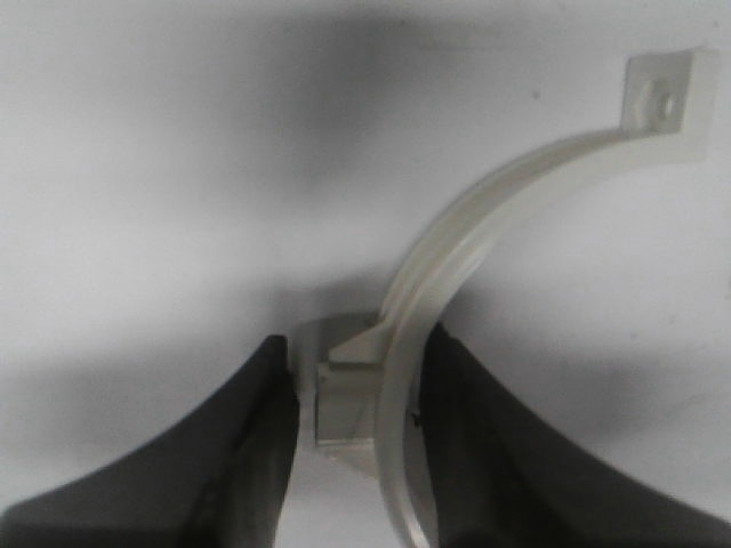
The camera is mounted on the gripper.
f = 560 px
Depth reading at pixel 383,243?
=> 4.9 inches.
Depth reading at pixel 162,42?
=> 4.3 inches.
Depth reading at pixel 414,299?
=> 4.6 inches.
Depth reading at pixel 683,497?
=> 5.9 inches.
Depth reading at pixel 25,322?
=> 4.6 inches.
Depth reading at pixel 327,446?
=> 4.7 inches.
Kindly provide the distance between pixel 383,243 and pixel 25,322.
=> 3.0 inches.
